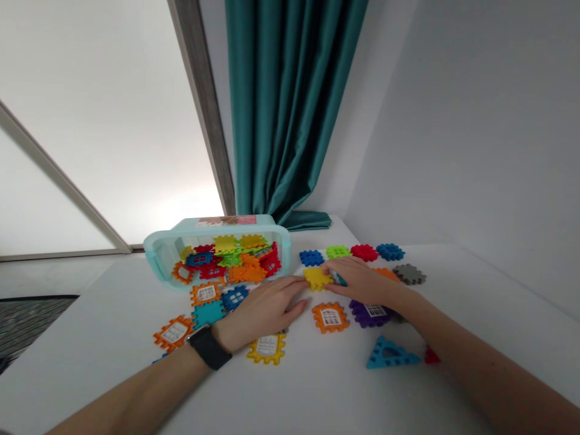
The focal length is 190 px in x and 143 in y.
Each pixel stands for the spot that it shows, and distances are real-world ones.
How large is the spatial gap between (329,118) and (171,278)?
77.1 centimetres

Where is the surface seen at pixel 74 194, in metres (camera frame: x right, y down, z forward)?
(-1.119, -0.160, 0.955)

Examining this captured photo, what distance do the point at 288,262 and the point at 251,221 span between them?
130mm

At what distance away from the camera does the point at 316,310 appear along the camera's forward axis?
0.336 metres

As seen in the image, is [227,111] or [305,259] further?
[227,111]

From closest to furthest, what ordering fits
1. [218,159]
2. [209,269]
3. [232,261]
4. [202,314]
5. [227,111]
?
[202,314]
[209,269]
[232,261]
[227,111]
[218,159]

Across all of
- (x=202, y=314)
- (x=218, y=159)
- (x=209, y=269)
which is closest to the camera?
(x=202, y=314)

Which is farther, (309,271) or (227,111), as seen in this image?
(227,111)

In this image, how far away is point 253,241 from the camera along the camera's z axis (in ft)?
1.499

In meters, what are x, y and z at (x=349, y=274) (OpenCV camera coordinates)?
(0.102, 0.129, 0.326)

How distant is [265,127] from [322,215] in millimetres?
650

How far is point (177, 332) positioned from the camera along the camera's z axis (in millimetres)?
306

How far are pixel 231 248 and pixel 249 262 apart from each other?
2.29 inches

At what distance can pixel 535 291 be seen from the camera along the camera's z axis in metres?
0.422

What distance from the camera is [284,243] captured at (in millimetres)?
350

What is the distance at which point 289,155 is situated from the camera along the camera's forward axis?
79.6 cm

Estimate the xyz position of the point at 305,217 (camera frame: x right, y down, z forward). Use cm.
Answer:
(9.0, 0.1, 108.2)

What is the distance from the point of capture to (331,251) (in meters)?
0.470

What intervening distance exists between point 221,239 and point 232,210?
63.8 cm

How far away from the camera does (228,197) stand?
3.242 ft

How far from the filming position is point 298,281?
342 millimetres

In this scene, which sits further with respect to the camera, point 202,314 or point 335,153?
point 335,153

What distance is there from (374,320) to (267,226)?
0.886ft
